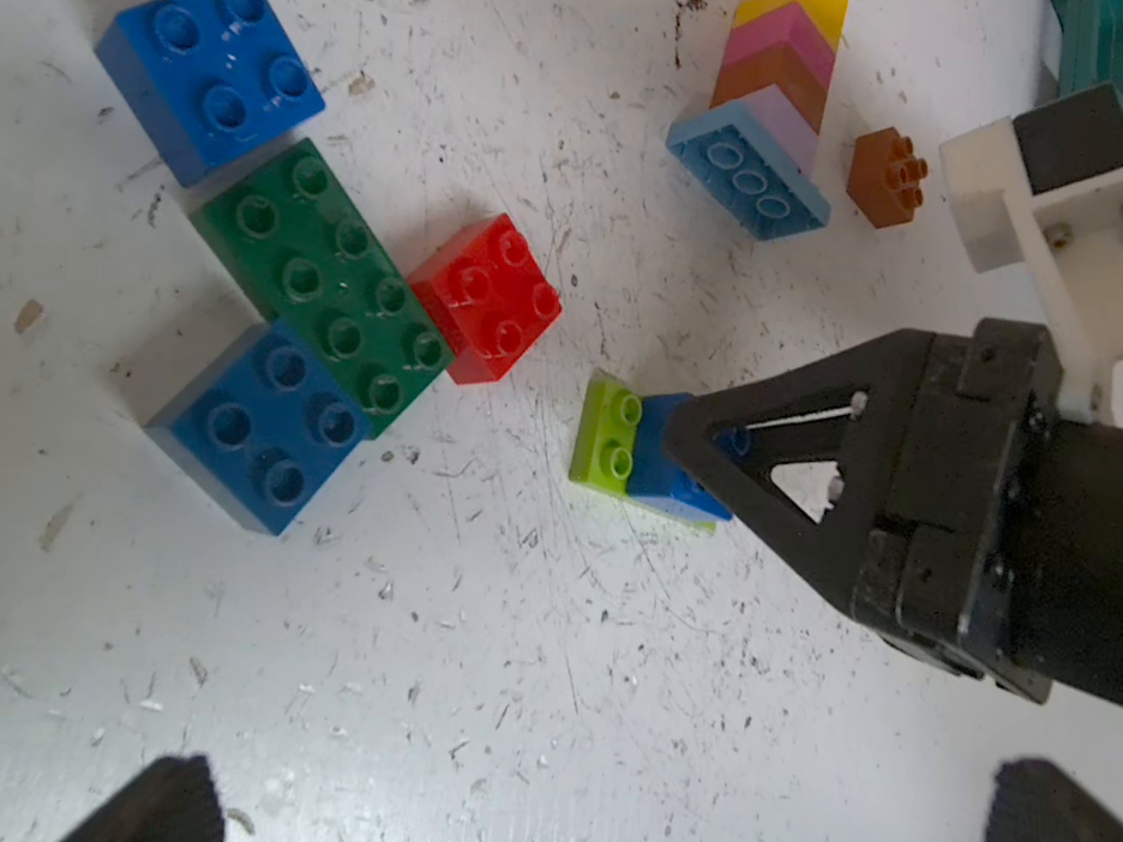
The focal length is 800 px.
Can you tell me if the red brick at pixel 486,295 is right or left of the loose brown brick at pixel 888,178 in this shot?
left
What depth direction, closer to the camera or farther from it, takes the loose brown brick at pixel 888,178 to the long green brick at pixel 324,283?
closer
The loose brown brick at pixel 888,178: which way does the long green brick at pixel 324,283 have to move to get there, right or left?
right
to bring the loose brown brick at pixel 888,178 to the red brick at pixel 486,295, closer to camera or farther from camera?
closer
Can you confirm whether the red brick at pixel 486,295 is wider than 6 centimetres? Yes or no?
no
